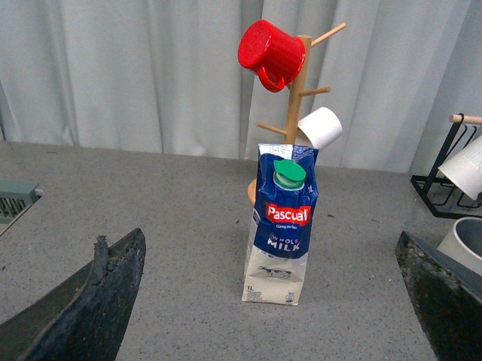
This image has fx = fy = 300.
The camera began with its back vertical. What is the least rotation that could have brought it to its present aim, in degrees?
33 deg
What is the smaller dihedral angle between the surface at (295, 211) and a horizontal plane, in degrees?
58 deg
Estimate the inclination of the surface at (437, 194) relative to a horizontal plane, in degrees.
1 deg
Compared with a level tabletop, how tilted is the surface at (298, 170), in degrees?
14 deg
